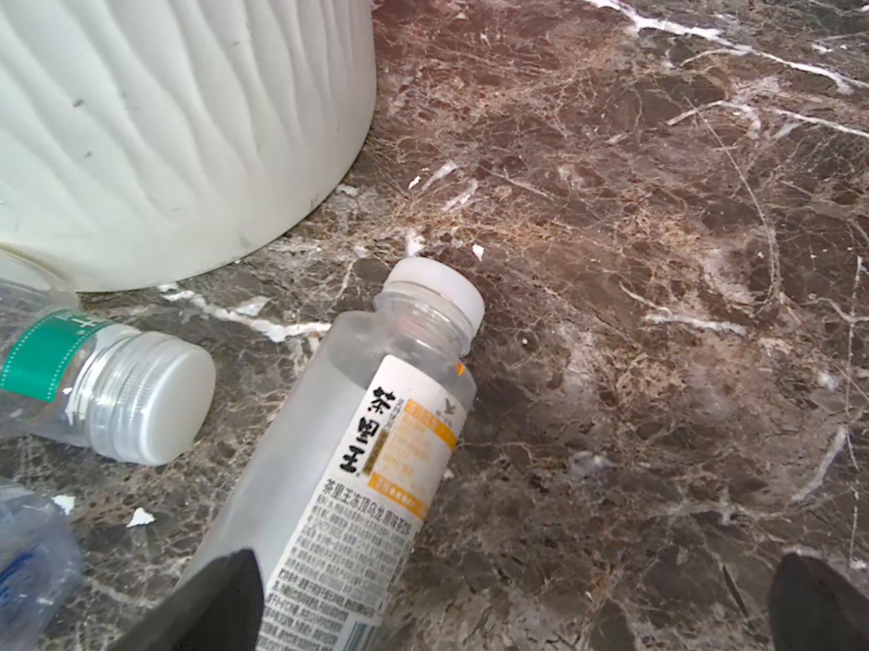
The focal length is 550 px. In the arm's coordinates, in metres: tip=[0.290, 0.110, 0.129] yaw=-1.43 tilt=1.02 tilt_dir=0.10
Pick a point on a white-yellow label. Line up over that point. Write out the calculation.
White-yellow label: at (335, 573)
Where the gripper would land: (486, 610)
Error right in the picture ≈ -0.043 m
Error up in the picture ≈ 0.006 m
Picture right, in the arm's axes = (cos(yaw), sin(yaw)) = (cos(-1.43), sin(-1.43)) = (0.140, -0.990)
Picture up, in the arm's axes = (-sin(yaw), cos(yaw)) = (0.990, 0.140)
Move = error right × picture right + error up × picture up = -0.043 × (0.140, -0.990) + 0.006 × (0.990, 0.140) = (0.000, 0.043) m
New position = tip + move = (0.290, 0.110) + (0.000, 0.043) = (0.290, 0.153) m
Distance to move = √(0.000² + 0.043²) = 0.043 m
Lined up to begin with (within 0.02 m)? 0.043 ≥ 0.02, so no
